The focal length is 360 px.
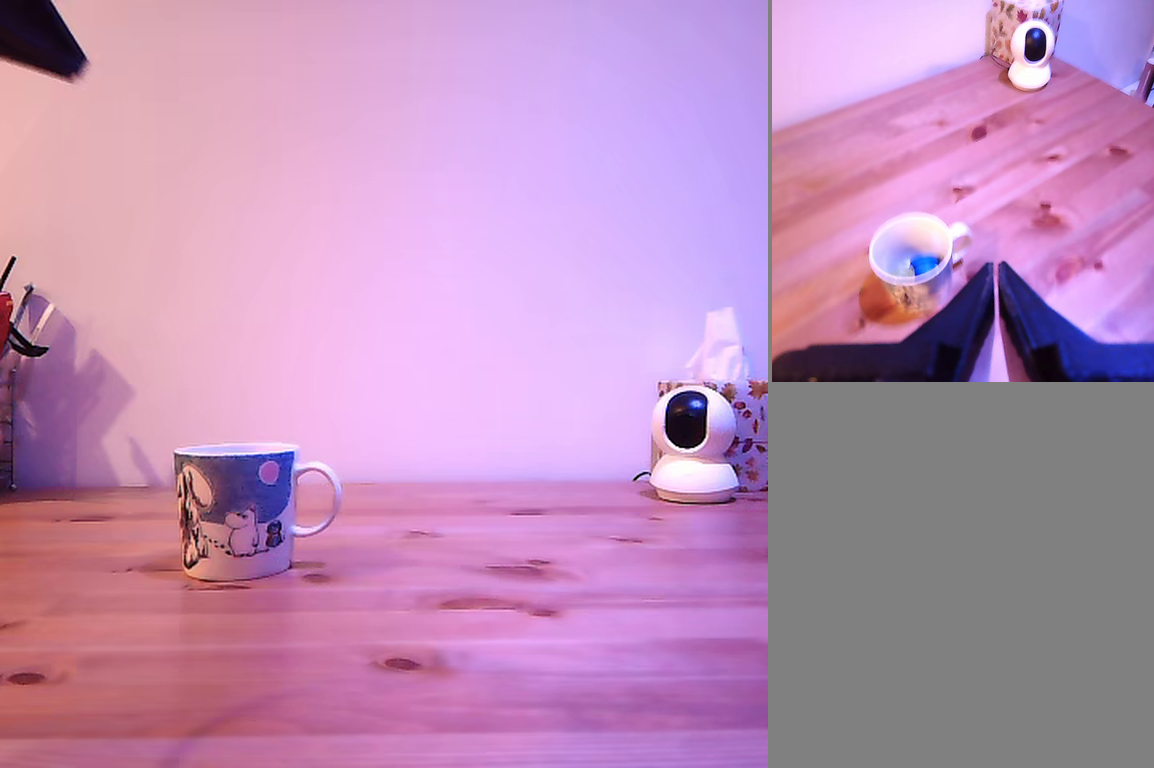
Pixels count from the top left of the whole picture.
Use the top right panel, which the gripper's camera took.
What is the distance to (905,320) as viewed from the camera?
396mm

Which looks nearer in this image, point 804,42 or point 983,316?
point 983,316

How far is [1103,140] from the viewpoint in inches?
23.46

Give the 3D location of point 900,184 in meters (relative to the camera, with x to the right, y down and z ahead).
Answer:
(-0.093, -0.010, 0.542)

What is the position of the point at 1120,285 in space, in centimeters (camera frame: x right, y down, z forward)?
(18.5, 11.1, 41.4)

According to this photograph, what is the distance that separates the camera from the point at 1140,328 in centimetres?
37.8

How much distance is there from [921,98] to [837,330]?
17.88 inches

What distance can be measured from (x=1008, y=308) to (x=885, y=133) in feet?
1.868

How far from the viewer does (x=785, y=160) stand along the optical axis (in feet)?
1.926

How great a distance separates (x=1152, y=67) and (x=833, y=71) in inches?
39.59

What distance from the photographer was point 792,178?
1.829 feet

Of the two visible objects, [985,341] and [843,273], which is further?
[843,273]

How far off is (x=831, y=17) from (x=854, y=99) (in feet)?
0.507

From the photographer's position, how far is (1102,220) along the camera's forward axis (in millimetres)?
480

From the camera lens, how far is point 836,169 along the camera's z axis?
56.8 centimetres

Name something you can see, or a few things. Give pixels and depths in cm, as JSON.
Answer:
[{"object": "blue coffee capsule", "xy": [924, 264], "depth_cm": 40.3}]

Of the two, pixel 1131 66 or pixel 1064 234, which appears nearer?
pixel 1064 234

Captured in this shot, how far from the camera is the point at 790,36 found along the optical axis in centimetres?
57.5
